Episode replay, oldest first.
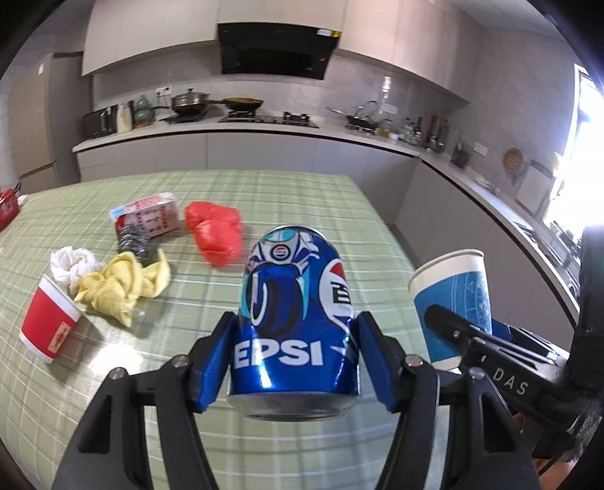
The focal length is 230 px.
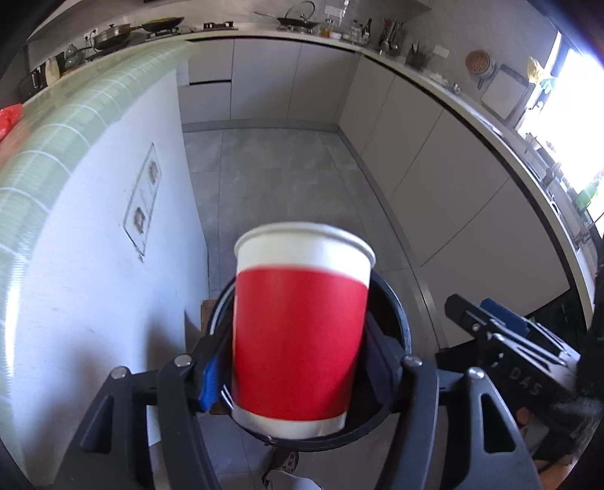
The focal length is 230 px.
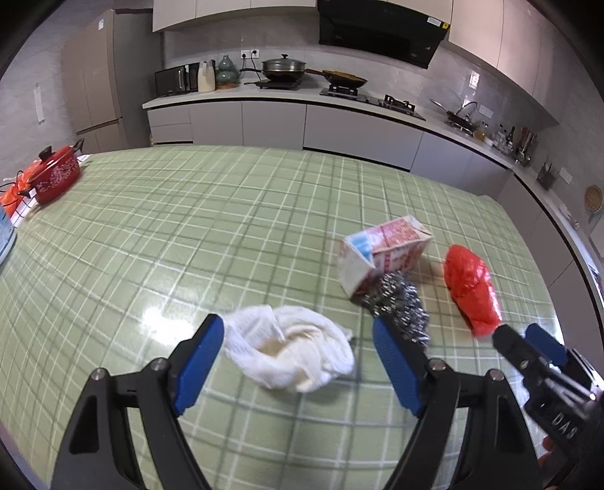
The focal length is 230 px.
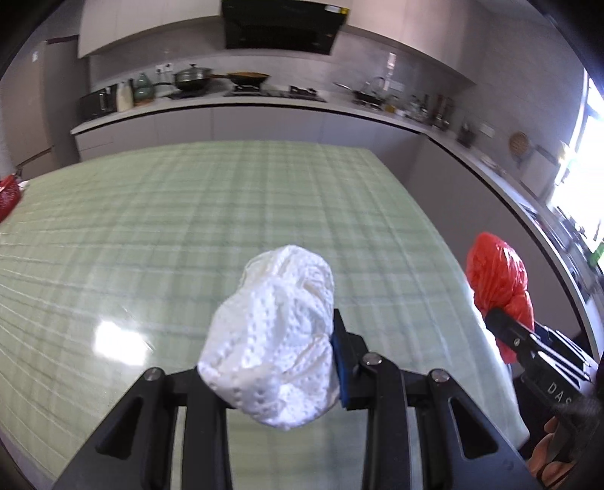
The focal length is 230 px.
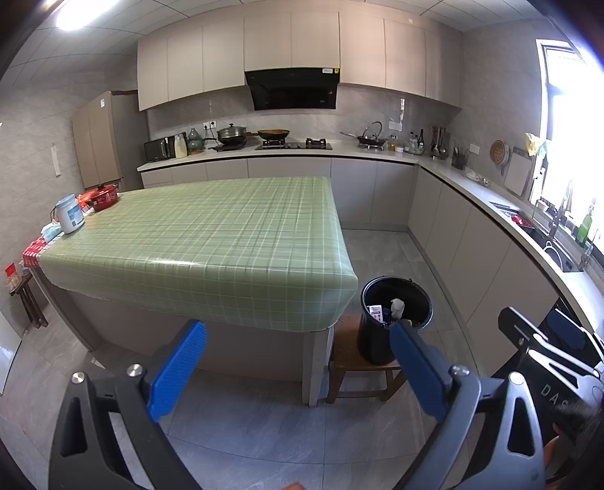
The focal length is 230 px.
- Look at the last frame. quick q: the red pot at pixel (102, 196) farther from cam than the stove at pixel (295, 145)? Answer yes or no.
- No.
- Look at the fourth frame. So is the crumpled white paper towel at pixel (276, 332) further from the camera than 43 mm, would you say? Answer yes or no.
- Yes.
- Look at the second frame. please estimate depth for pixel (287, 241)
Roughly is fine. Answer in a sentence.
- Pixel (287, 241) lies at roughly 92 mm from the camera.
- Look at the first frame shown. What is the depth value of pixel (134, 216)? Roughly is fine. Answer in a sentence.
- From the lens, pixel (134, 216) is about 267 mm away.
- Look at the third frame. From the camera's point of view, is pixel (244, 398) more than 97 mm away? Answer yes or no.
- Yes.
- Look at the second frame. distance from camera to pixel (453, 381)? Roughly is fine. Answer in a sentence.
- Judging by eye, pixel (453, 381) is 64 mm from the camera.
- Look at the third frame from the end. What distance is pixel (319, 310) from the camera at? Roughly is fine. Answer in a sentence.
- Seen from the camera, pixel (319, 310) lies at a depth of 203 mm.
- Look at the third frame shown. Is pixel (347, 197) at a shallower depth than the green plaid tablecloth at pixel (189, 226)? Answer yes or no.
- No.
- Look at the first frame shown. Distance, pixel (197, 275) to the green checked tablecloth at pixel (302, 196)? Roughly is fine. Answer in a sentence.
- In the real scene, pixel (197, 275) and the green checked tablecloth at pixel (302, 196) are separated by 272 mm, point to point.
